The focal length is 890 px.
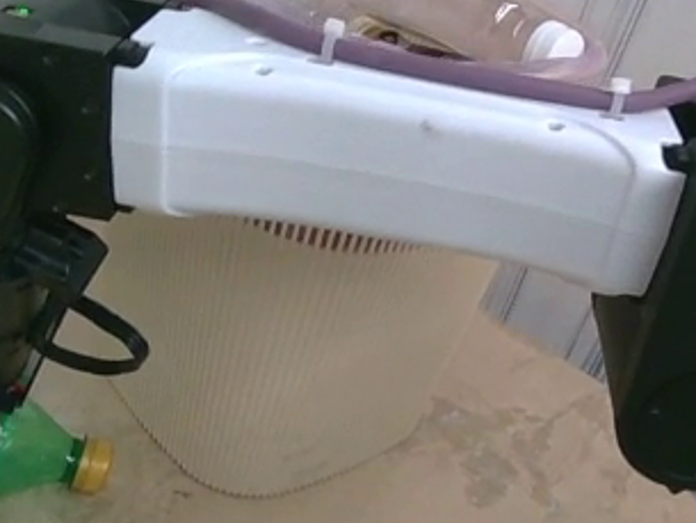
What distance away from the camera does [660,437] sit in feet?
0.99

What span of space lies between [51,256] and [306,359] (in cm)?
19.9

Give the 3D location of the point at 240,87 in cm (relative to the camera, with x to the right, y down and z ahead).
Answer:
(-3.2, -5.3, 27.9)

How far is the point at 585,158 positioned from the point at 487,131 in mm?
32

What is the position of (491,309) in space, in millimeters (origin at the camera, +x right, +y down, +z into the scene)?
(148, 49, 899)

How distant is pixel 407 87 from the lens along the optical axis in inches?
11.26

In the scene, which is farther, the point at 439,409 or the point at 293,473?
the point at 439,409

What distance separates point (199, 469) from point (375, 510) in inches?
4.57

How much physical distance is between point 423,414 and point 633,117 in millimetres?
413

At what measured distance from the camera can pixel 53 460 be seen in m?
0.51

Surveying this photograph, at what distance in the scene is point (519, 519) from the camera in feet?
1.98

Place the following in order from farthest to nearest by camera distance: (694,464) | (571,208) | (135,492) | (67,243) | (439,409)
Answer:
(439,409) > (135,492) > (67,243) > (694,464) > (571,208)

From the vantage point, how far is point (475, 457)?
64.5 centimetres

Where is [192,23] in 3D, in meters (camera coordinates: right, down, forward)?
(-0.052, -0.081, 0.314)

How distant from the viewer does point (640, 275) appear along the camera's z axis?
0.944 feet

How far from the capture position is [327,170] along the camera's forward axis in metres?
0.29

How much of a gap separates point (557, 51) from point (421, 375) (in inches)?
8.78

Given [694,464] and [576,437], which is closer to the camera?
[694,464]

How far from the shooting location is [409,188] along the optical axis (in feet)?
0.94

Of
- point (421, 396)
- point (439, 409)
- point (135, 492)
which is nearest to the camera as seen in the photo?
point (135, 492)

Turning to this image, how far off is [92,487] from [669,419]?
1.142 ft

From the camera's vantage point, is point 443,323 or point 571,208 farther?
point 443,323

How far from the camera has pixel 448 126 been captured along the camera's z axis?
0.28 m
